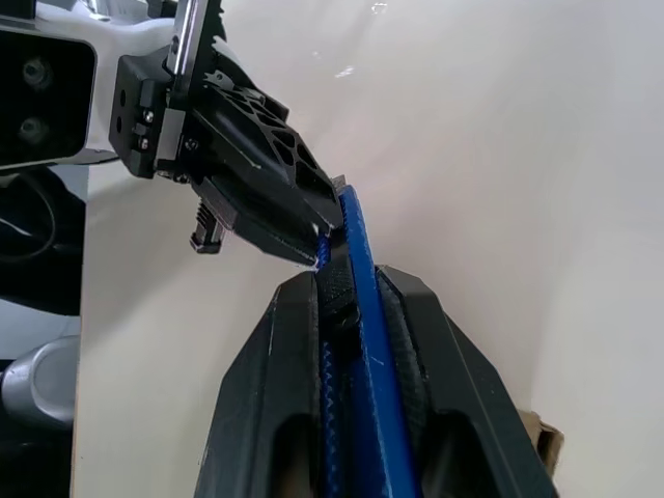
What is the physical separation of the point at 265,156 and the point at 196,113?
1.33 inches

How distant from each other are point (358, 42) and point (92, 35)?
194mm

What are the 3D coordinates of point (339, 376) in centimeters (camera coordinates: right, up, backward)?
(0.2, -2.2, -7.2)

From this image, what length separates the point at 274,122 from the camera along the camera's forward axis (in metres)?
0.132

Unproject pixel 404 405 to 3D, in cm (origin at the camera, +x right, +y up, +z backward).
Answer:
(1.2, -2.4, -6.3)

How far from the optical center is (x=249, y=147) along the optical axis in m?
0.120

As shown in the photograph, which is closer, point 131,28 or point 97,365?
point 131,28

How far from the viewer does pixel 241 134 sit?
0.402 ft

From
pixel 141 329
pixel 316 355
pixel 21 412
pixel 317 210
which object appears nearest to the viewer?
pixel 316 355

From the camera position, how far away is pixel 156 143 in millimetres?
132

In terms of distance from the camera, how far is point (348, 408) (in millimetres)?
68

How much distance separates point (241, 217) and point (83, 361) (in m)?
0.206

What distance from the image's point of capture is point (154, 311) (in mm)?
256

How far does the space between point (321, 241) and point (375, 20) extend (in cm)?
23.9

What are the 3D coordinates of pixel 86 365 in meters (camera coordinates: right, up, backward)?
(-0.152, -0.074, -0.257)

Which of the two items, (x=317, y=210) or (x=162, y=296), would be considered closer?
(x=317, y=210)

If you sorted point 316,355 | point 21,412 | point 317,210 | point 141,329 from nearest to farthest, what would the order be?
1. point 316,355
2. point 317,210
3. point 141,329
4. point 21,412

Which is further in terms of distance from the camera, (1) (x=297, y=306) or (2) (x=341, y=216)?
(2) (x=341, y=216)

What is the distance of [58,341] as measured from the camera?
38.3cm

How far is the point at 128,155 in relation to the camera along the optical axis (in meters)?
0.136

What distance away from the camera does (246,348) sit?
7.0 cm
